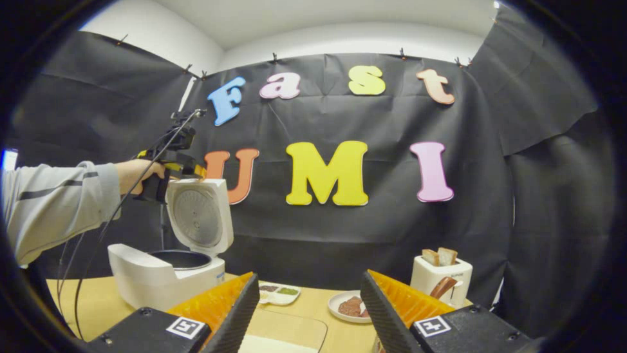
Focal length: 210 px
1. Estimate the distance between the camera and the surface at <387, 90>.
891 mm
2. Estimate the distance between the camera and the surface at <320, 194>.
815 mm
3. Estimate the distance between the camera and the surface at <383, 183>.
779 mm
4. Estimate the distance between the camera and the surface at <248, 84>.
1031 mm
